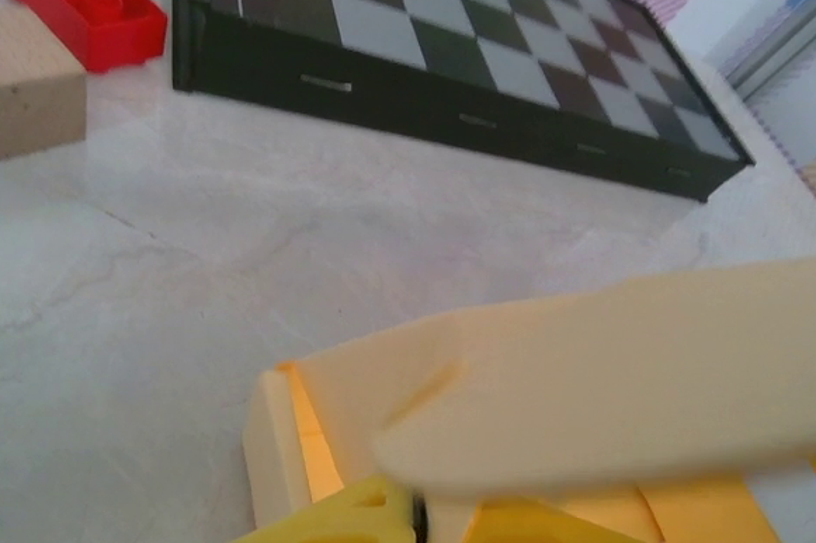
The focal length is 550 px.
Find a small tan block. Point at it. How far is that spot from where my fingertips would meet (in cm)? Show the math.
Where the fingertips would meet: at (427, 503), depth ≈ 9.3 cm
Small tan block: at (33, 79), depth ≈ 15.9 cm
Ahead = object depth - fingertip depth = 15.9 - 9.3 = 6.6 cm
Right of the fingertips ≈ -11.5 cm
Down from the fingertips ≈ -9.8 cm
Distance = √(ahead² + right² + down²) = √(6.6² + (-11.5)² + (-9.8)²) = 16.5 cm
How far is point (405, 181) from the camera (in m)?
0.258
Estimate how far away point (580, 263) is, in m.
0.289
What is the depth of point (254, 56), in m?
0.216
